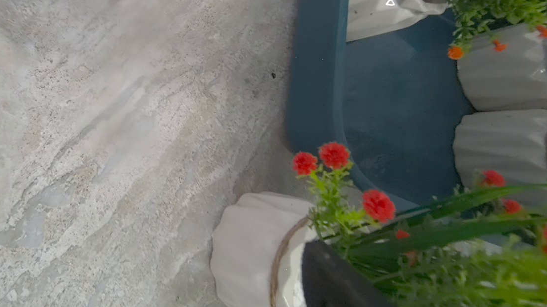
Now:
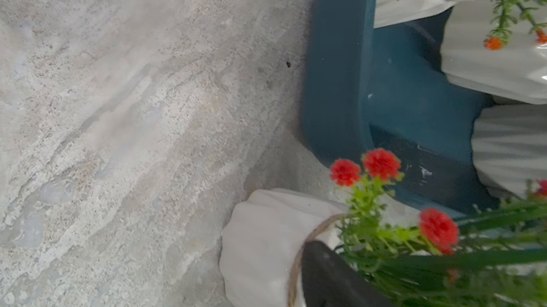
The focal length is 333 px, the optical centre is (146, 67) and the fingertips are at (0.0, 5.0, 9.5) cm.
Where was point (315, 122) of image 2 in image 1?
[298, 128]
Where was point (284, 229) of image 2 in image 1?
[268, 227]
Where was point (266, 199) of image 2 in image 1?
[253, 202]
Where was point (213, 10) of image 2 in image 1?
[201, 25]
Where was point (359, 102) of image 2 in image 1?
[334, 109]
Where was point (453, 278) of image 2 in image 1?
[408, 260]
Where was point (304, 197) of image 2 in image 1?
[288, 198]
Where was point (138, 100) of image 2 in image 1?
[132, 109]
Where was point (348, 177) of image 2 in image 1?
[306, 166]
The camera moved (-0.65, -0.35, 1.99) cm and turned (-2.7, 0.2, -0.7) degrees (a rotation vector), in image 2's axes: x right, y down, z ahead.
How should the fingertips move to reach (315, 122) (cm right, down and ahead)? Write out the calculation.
Same point in image 1: (298, 128)
Lens distortion: small
Corrected for the turn = (298, 128) rotated by (2.7, -0.2, 0.7) degrees = (295, 114)
Parallax in x = 295 - 315 = -20 px
Pixels from centre = 295 - 146 = 149 px
Depth = (focal length * move right - pixels from centre * move ahead) / parallax = (333 * (-0.65) - 149 * 1.99) / (-20) = (-216.45 - 296.51) / (-20) = -512.96 / (-20) = 25.6 cm
Right of the camera: about 13.0 cm
Down from the camera: about 4.0 cm
Offset = (right, down, depth) - fingertips = (13.0, 4.0, 25.6) - (0.0, 5.0, 9.5) = (13.0, -1.0, 16.1) cm
Between the fingers? no
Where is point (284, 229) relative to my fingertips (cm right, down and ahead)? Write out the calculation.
Same point in image 1: (268, 227)
Lens distortion: small
Corrected for the turn = (268, 227) rotated by (2.7, -0.2, 0.7) degrees = (262, 209)
Parallax in x = 262 - 284 = -22 px
Pixels from centre = 262 - 146 = 116 px
Depth = (focal length * move right - pixels from centre * move ahead) / parallax = (333 * (-0.65) - 116 * 1.99) / (-22) = (-216.45 - 230.84) / (-22) = -447.29 / (-22) = 20.3 cm
Right of the camera: about 8.5 cm
Down from the camera: about 9.3 cm
Offset = (right, down, depth) - fingertips = (8.5, 9.3, 20.3) - (0.0, 5.0, 9.5) = (8.5, 4.3, 10.8) cm
Between the fingers? no
